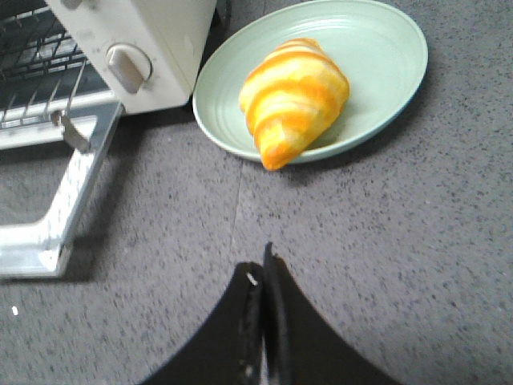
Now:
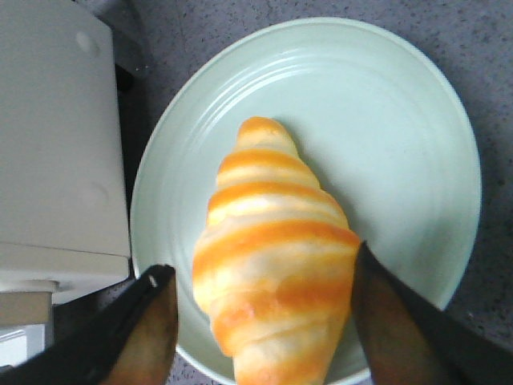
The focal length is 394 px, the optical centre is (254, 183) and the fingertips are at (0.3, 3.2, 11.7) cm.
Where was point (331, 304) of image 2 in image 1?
[324, 102]
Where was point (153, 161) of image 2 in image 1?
[227, 50]
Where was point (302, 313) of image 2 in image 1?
[308, 97]
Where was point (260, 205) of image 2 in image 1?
[302, 47]
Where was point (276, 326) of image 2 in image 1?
[292, 97]
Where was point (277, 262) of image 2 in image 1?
[304, 66]
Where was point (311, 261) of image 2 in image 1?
[323, 73]
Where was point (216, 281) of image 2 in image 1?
[263, 76]
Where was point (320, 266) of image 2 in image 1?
[326, 80]
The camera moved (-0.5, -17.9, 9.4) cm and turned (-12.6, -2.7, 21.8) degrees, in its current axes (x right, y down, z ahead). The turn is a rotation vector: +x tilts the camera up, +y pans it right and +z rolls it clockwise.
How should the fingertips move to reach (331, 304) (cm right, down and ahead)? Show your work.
In image 1: (324, 102)
Lens distortion: small
Corrected for the turn = (324, 102) rotated by (12.6, 2.7, -21.8) degrees = (294, -20)
Parallax in y = -20 - 304 = -324 px
Pixels from centre = -20 - 183 = -203 px
Depth = (focal length · move down - pixels from centre · move ahead) / parallax = (394 · (-17.9) - (-203) · 9.4) / (-324) = (-7052.6 - (-1908.2)) / (-324) = -5144.4 / (-324) = 15.9 cm
Right of the camera = (x - centre x) · depth / focal length = (331 - 254) · 15.9 / 394 = 3.1 cm
Down from the camera = (y - centre y) · depth / focal length = (304 - 183) · 15.9 / 394 = 4.9 cm
Offset = (right, down, depth) - fingertips = (3.1, 4.9, 15.9) - (0.3, 3.2, 11.7) = (2.8, 1.7, 4.2) cm
Would closing now pinch that exact spot? no
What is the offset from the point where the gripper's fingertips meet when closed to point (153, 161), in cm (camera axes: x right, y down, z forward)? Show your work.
In image 1: (227, 50)
Lens distortion: small
Corrected for the turn = (227, 50) rotated by (12.6, 2.7, -21.8) degrees = (174, -34)
Parallax in y = -34 - 161 = -195 px
Pixels from centre = -34 - 183 = -217 px
Depth = (focal length · move down - pixels from centre · move ahead) / parallax = (394 · (-17.9) - (-217) · 9.4) / (-195) = (-7052.6 - (-2039.8)) / (-195) = -5012.8 / (-195) = 25.7 cm
Right of the camera = (x - centre x) · depth / focal length = (153 - 254) · 25.7 / 394 = -6.6 cm
Down from the camera = (y - centre y) · depth / focal length = (161 - 183) · 25.7 / 394 = -1.4 cm
Offset = (right, down, depth) - fingertips = (-6.6, -1.4, 25.7) - (0.3, 3.2, 11.7) = (-6.9, -4.6, 14.0) cm
Would closing now pinch that exact spot? no
